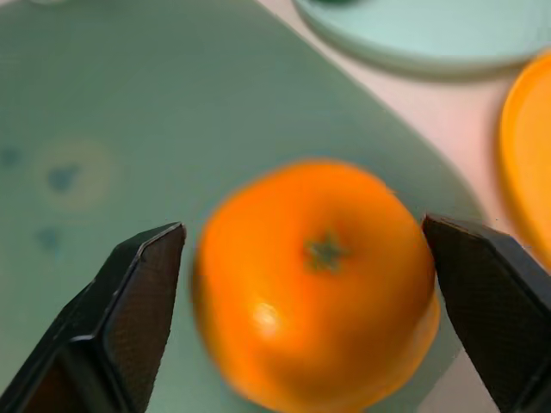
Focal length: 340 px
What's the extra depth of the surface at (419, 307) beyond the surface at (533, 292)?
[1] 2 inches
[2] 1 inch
[2] 1 inch

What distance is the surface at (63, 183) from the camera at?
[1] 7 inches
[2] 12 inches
[1] 7 inches

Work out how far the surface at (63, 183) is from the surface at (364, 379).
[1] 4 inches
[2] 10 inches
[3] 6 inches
[3] 6 inches

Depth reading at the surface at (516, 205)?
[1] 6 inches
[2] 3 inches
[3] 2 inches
[1] 6 inches

